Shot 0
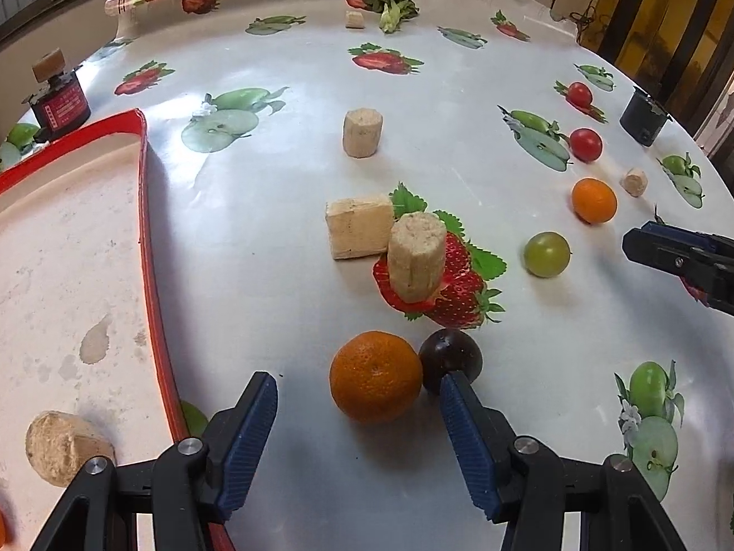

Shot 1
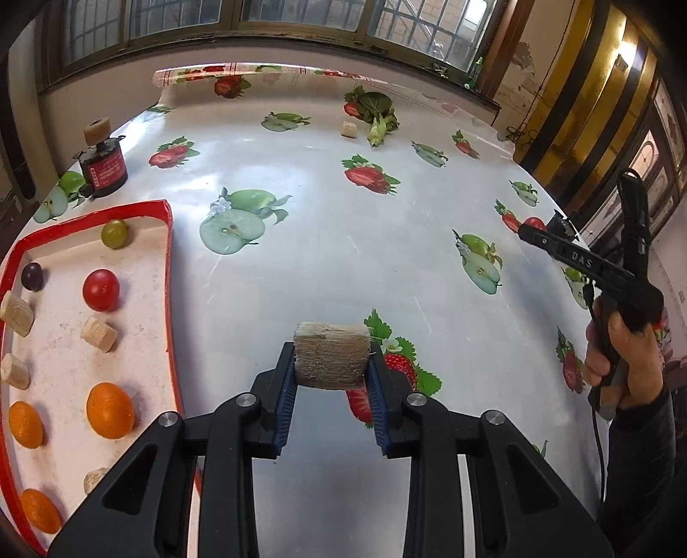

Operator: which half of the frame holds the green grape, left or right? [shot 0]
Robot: Right.
